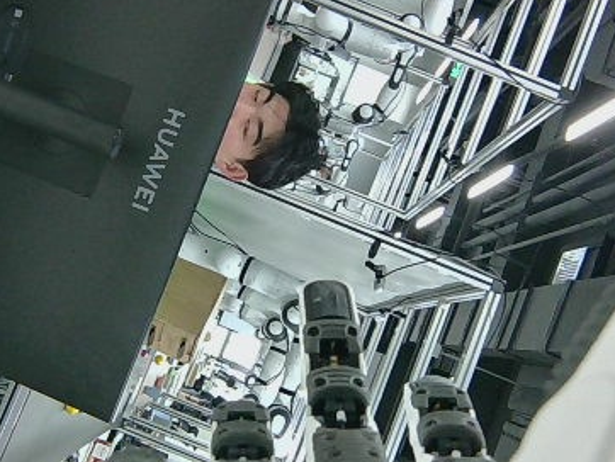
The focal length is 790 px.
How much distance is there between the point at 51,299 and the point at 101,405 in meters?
0.116

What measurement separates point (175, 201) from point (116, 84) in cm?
13.4

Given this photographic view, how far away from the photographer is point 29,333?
2.559ft

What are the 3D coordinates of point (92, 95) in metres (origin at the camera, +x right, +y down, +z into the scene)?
(-0.217, -0.136, 0.789)

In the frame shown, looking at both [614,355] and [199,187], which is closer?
[614,355]

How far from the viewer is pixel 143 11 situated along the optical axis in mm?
791

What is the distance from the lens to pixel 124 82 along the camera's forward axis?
0.786m

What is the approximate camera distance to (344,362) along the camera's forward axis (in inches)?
9.63

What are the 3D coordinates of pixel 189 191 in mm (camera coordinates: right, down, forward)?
(-117, -39, 775)

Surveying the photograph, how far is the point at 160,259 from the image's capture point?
77.3 cm

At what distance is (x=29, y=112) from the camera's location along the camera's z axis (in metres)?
0.707

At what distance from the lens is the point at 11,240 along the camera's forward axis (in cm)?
78.7

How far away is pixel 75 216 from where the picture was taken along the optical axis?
781mm

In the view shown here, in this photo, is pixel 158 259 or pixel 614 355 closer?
pixel 614 355

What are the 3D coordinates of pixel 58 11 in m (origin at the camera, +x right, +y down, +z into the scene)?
(-0.255, -0.225, 0.800)

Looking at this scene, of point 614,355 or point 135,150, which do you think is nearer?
point 614,355

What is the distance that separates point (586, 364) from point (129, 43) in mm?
746

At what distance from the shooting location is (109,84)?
788 millimetres

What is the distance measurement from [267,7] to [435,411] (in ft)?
2.061

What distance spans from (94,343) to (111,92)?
0.252 meters

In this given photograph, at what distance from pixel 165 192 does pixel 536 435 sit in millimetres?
695
